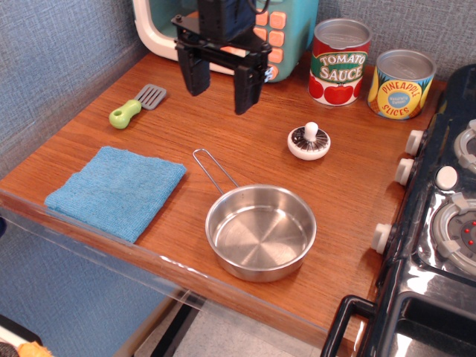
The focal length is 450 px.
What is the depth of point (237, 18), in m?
0.371
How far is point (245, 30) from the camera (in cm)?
38.4
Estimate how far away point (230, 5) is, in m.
0.357
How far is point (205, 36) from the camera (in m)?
0.378
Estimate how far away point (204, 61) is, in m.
0.425
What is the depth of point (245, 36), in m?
0.377
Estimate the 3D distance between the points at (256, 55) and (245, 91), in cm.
3.1
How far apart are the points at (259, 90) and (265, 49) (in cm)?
5.3
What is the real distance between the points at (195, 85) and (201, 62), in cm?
2.3
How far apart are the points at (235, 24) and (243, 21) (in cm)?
1.1
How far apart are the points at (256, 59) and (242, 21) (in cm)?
3.7
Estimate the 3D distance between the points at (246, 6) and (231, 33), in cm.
2.6
